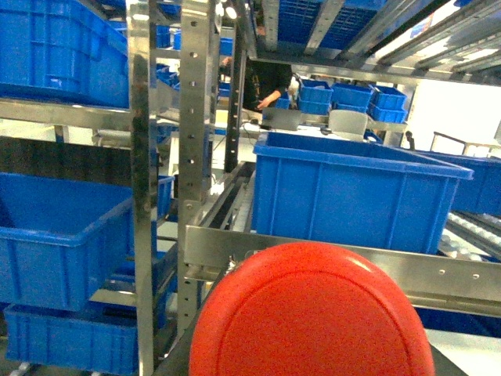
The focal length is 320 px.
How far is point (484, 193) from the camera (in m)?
0.98
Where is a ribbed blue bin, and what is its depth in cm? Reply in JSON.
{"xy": [326, 189], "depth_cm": 51.1}
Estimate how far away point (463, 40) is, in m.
0.92
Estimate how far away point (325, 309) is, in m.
0.07
